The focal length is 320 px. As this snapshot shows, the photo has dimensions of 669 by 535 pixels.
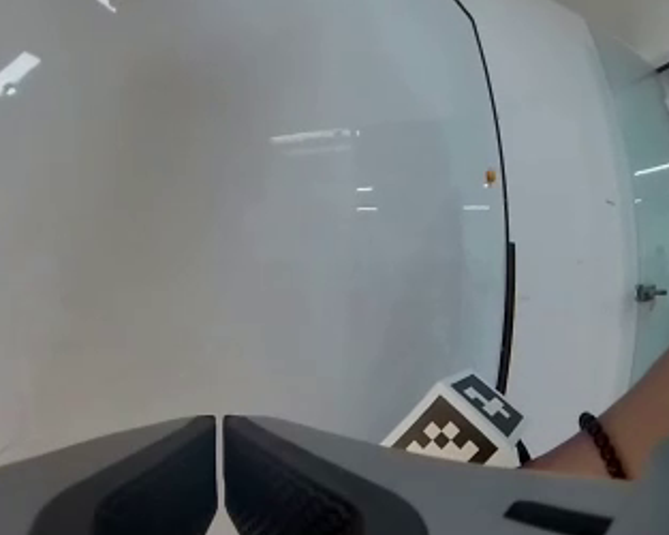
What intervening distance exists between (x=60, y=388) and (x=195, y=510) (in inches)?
4.95

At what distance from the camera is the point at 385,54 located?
0.38m

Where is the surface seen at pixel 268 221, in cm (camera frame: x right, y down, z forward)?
(-5.0, -3.5, 24.2)

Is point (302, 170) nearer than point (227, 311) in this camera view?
No

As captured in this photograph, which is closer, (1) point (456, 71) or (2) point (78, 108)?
(2) point (78, 108)

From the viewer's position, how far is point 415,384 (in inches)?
16.69

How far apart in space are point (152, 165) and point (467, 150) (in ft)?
1.76

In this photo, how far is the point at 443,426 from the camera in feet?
0.68

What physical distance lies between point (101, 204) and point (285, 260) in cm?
14.5

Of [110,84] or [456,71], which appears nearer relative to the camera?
[110,84]

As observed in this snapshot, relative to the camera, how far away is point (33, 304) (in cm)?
12.3

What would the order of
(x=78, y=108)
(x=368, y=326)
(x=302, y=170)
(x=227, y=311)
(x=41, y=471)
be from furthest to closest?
(x=368, y=326) > (x=302, y=170) > (x=227, y=311) > (x=78, y=108) > (x=41, y=471)

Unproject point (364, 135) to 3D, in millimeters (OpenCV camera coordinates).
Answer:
(36, -138, 336)

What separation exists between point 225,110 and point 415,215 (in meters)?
0.27

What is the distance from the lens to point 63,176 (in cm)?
13.3

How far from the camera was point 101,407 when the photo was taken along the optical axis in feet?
0.50

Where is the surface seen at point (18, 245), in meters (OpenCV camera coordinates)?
(-0.165, -0.011, 0.116)

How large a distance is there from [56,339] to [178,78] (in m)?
0.19

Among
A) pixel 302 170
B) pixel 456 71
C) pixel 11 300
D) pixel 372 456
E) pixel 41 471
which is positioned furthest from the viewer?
pixel 456 71

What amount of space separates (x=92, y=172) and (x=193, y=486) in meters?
0.17

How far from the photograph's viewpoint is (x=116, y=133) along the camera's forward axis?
0.15m

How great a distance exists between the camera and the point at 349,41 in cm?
32.7

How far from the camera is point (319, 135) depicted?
28.5 centimetres
